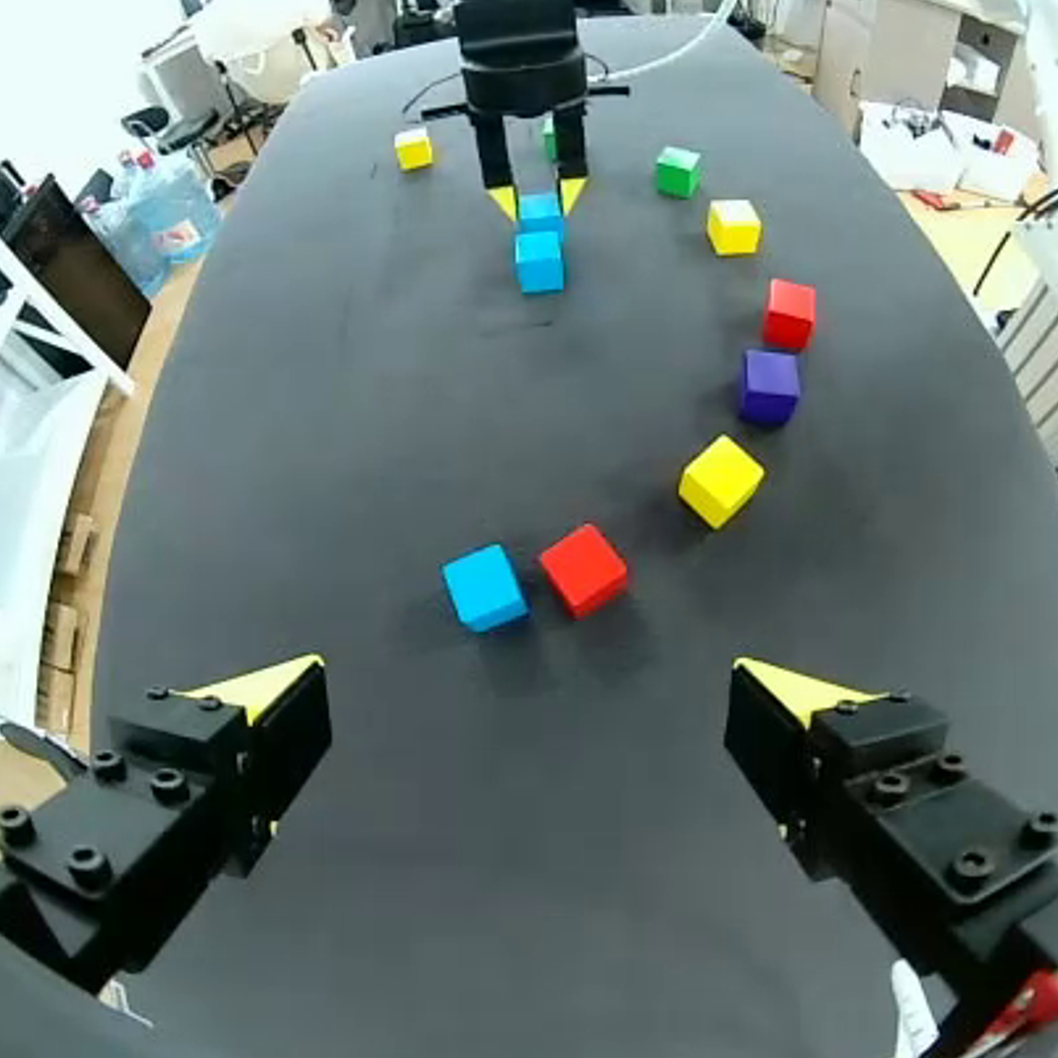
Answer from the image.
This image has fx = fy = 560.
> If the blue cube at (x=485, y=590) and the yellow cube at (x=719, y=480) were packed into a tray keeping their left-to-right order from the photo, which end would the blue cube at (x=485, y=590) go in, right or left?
Left
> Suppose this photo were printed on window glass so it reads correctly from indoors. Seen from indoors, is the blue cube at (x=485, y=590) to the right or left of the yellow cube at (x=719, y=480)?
Left
